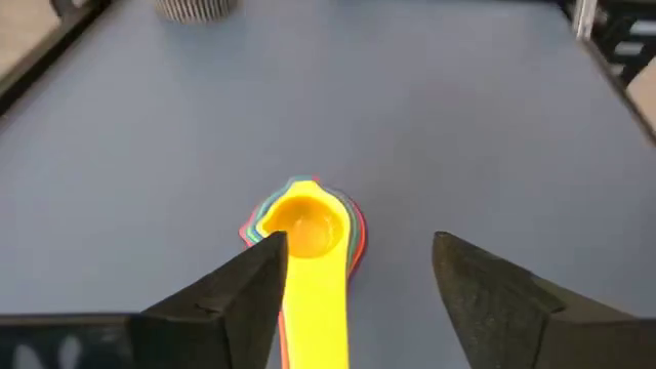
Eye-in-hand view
Determine whether the yellow handle is positioned at a distance of less than 38 centimetres from the camera.
Answer: yes
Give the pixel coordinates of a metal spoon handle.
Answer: I can't find the metal spoon handle in this picture.
Checking: how far is the surface at (267,140) from my camera right now (centimetres)? Use a full sentence.
Answer: Measured from the camera, the surface at (267,140) is 35 centimetres away.
How far away does the surface at (276,69) sit from the point where this was shot (centimetres)? Use a full sentence.
Answer: Seen from the camera, the surface at (276,69) lies at a depth of 42 centimetres.
